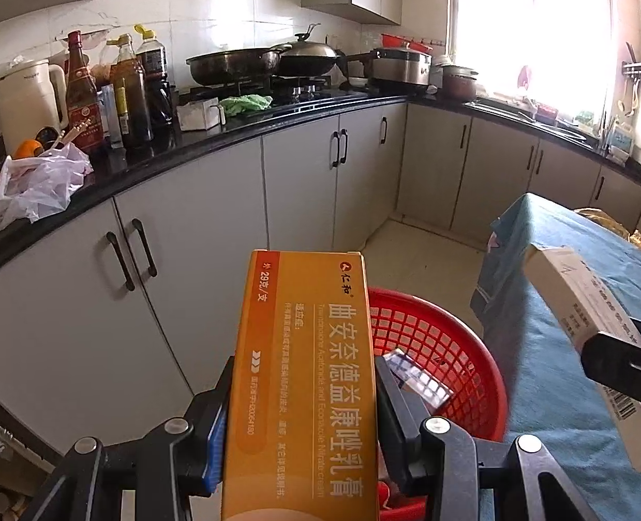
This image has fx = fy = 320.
Estimate the camera's range to the tall orange cardboard medicine box at pixel (304, 399).
88 millimeters.
Depth reading at the blue-clothed table at pixel (563, 404)?
185 millimeters.
Distance, the tall orange cardboard medicine box at pixel (304, 399) to the blue-clothed table at pixel (563, 404)?
239 millimeters.
